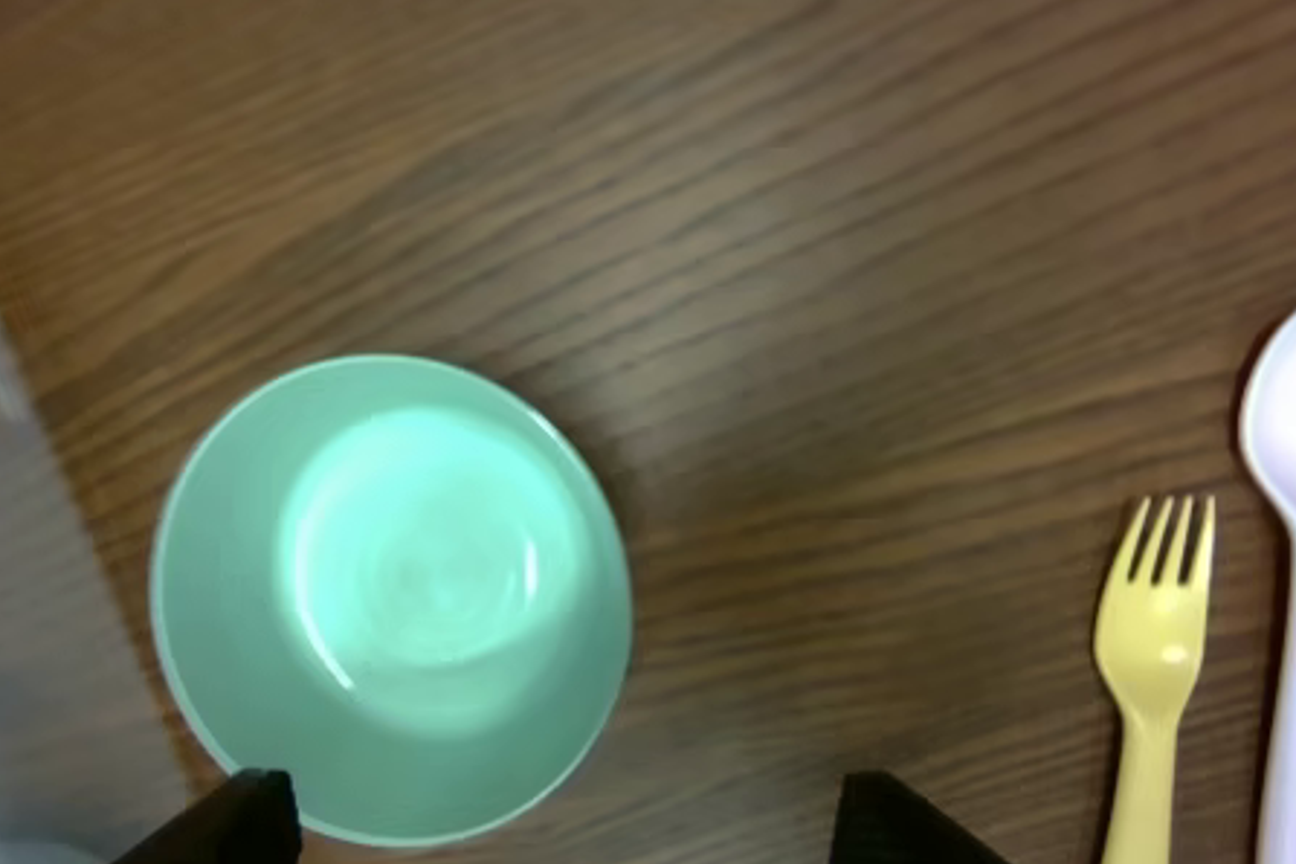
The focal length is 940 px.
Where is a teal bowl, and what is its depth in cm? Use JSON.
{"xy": [392, 601], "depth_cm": 27.5}
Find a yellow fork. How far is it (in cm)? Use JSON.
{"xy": [1152, 610], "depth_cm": 23.8}
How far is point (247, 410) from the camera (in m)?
0.232
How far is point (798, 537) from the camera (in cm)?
25.6
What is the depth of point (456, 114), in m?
0.262
